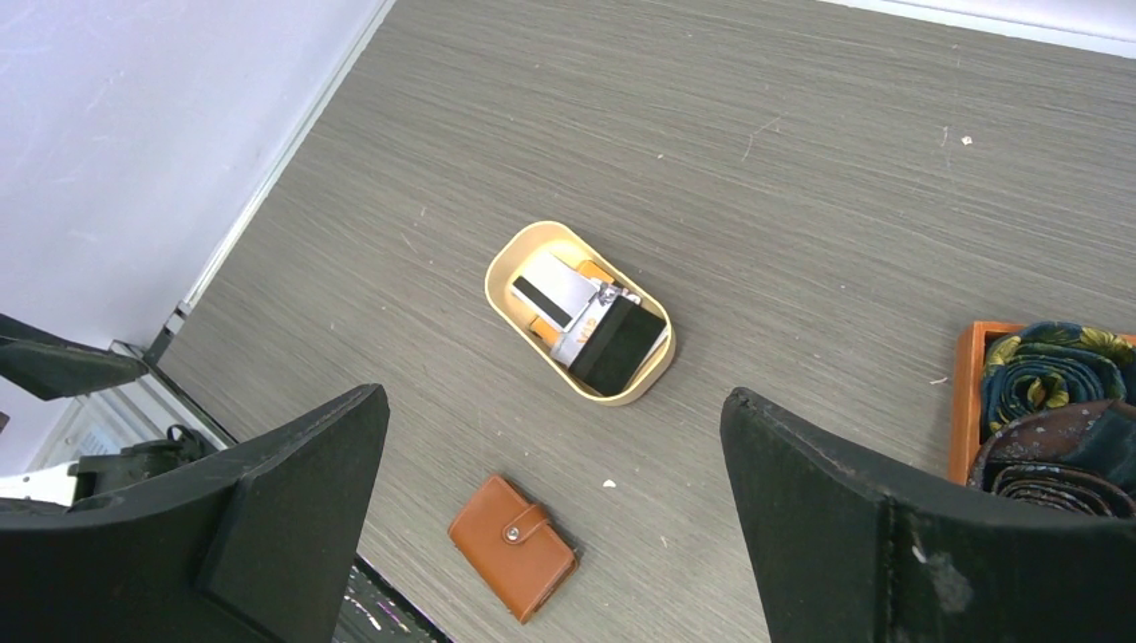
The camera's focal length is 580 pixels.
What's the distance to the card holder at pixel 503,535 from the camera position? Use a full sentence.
Looking through the camera, the card holder at pixel 503,535 is about 49.1 cm away.
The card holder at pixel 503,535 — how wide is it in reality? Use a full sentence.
The physical width of the card holder at pixel 503,535 comes out to 10.5 cm.
